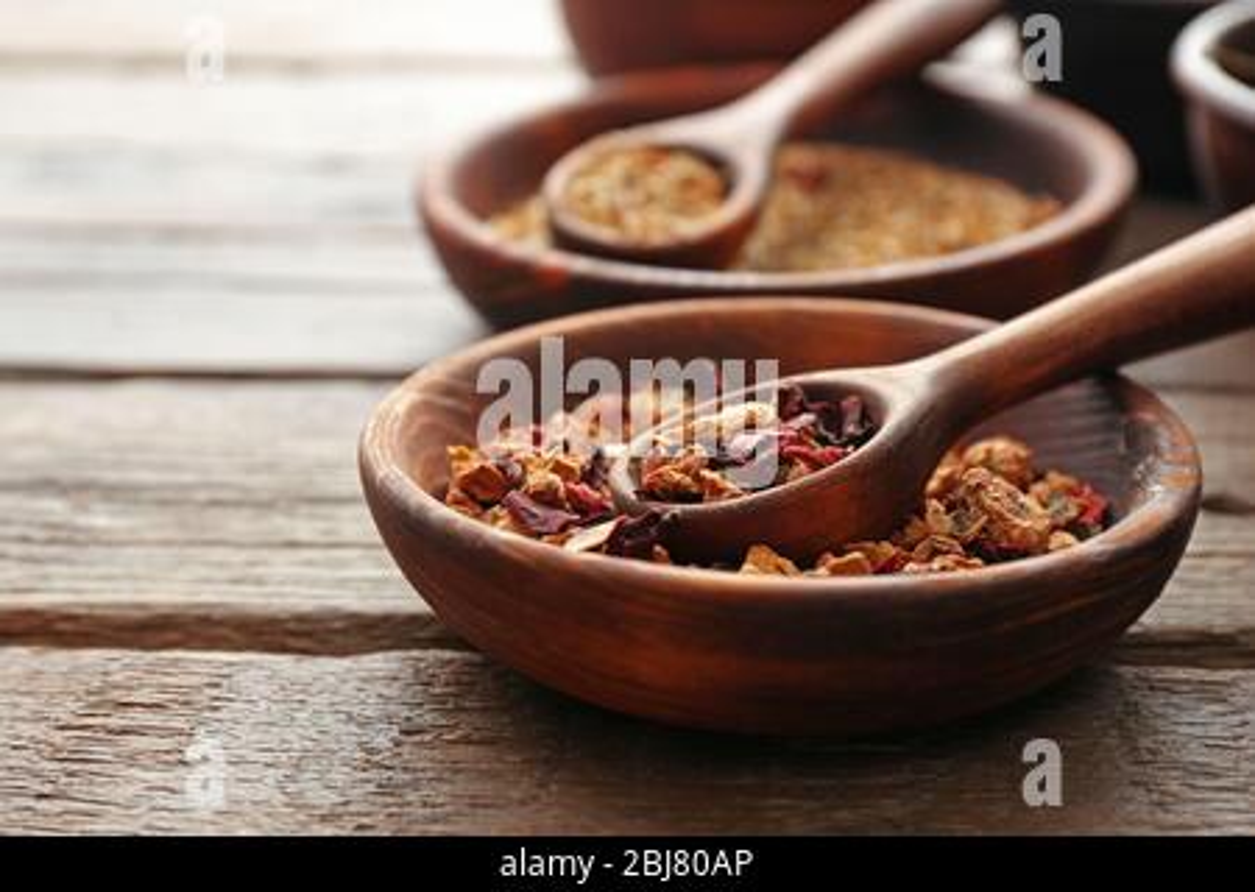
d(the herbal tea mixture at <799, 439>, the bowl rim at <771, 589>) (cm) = 5.4
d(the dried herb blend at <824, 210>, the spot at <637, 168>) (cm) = 4.4
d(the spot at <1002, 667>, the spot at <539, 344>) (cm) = 11.6
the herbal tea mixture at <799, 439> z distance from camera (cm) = 46.1
